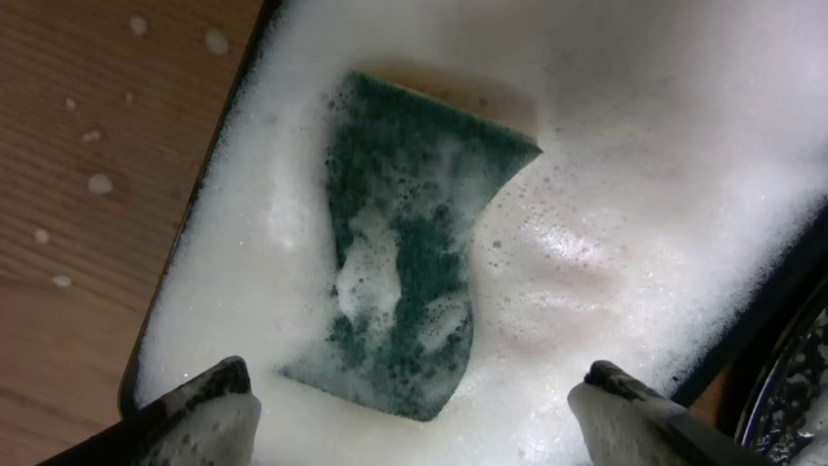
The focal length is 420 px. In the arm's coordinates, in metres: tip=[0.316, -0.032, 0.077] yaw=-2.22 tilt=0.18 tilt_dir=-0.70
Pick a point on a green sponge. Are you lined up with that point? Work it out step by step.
Green sponge: pixel (403, 246)
Going straight down, the gripper lands at: (413, 283)
Error right in the image ≈ -0.004 m
Error up in the image ≈ 0.013 m
Image right, in the arm's axes = (cos(yaw), sin(yaw)) = (cos(-2.22), sin(-2.22)) = (-0.605, -0.797)
Image up, in the arm's axes = (-sin(yaw), cos(yaw)) = (0.797, -0.605)
Move = error right * image right + error up * image up = -0.004 * (-0.605, -0.797) + 0.013 * (0.797, -0.605) = (0.013, -0.005) m
New position = tip + move = (0.316, -0.032) + (0.013, -0.005) = (0.329, -0.037) m
Length of the move = sqrt(0.013^2 + (-0.005)^2) = 0.014 m
Lined up (within 0.02 m)? 0.014 < 0.02, so yes
